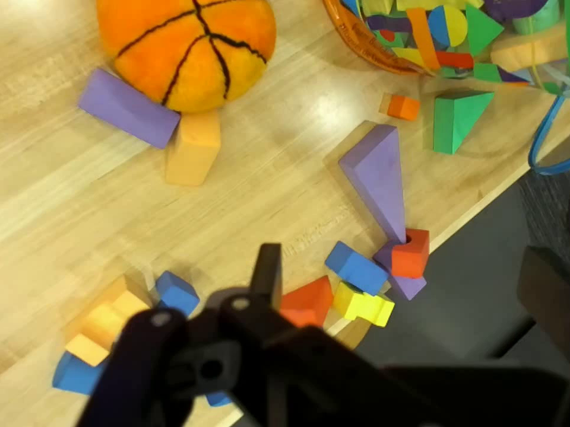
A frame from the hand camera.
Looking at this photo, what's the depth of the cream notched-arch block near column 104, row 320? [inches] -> About 17.7 inches.
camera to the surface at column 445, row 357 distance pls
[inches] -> Its depth is about 81.2 inches.
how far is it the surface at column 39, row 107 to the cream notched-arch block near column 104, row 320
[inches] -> Around 8.2 inches, point to point.
